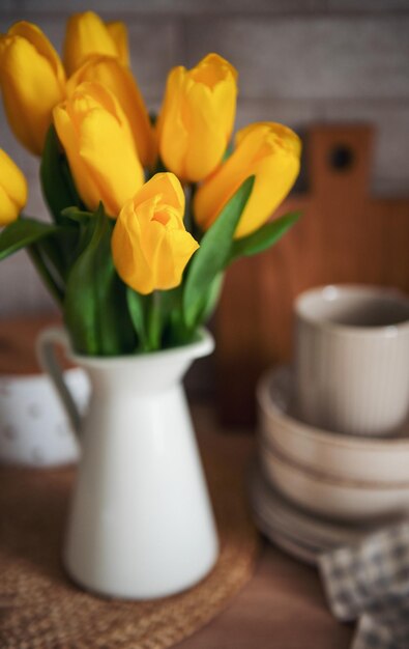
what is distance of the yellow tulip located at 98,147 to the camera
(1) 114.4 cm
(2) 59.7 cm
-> (2)
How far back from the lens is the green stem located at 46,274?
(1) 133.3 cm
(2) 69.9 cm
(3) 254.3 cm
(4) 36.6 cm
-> (2)
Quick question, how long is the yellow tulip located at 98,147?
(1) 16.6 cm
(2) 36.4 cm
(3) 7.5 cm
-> (3)
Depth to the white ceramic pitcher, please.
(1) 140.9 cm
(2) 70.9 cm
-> (2)
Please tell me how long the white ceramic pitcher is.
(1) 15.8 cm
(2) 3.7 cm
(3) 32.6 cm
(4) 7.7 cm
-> (1)
